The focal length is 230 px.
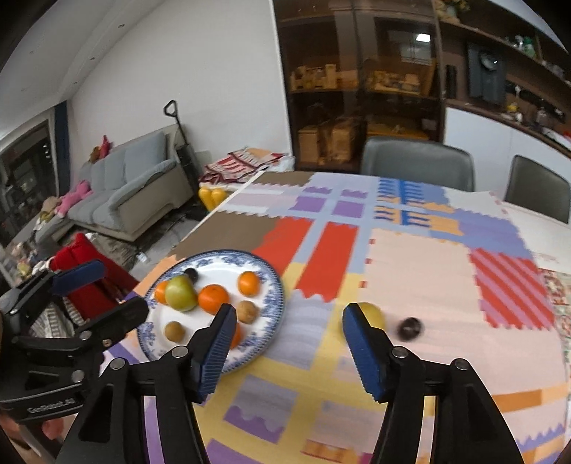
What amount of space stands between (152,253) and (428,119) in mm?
2171

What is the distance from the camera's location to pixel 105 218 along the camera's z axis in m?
1.562

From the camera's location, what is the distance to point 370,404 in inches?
6.33

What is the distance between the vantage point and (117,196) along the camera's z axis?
1320mm

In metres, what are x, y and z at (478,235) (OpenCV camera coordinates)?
(0.391, -0.002, 0.336)

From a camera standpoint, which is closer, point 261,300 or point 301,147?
point 261,300

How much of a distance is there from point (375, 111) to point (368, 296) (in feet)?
3.859

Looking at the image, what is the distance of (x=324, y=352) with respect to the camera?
0.218 m

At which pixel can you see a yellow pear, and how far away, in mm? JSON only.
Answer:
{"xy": [374, 314], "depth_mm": 203}

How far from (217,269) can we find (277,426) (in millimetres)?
244

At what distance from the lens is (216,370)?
3.09 inches

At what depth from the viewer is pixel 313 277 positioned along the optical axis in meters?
0.314

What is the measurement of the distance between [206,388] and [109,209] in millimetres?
1818

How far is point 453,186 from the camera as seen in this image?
1.718 feet

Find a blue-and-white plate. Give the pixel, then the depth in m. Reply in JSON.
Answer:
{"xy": [277, 288], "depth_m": 0.288}

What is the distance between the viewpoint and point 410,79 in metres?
0.873

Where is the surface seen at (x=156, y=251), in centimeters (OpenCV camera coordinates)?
(-108.4, 14.6, 168.2)

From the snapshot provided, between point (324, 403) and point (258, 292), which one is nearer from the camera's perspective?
point (324, 403)

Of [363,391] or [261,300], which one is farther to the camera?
[261,300]

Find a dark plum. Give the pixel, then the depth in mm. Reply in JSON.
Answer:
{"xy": [409, 328], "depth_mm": 199}

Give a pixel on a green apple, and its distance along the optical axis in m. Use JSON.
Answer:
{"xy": [180, 295], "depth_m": 0.259}
